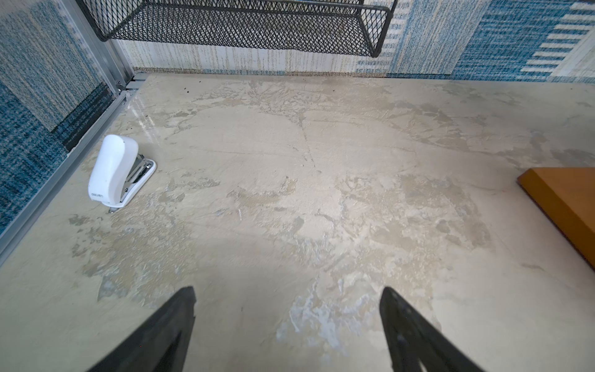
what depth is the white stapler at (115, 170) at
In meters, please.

0.186

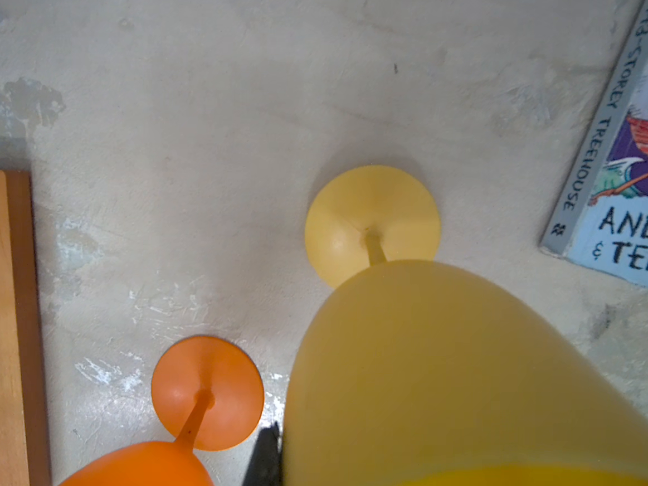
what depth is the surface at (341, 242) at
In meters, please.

0.213

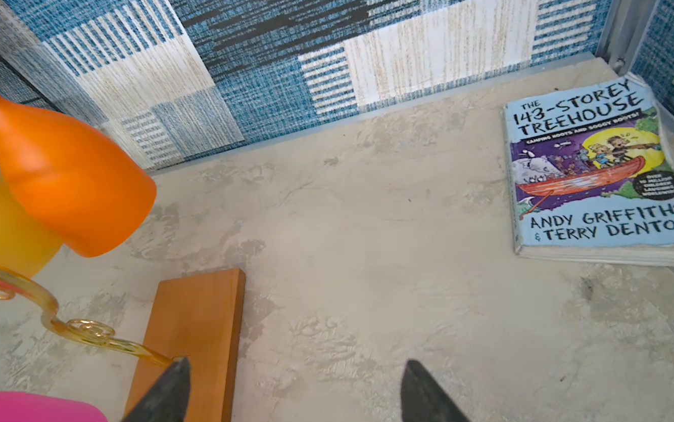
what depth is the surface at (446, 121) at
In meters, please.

0.490

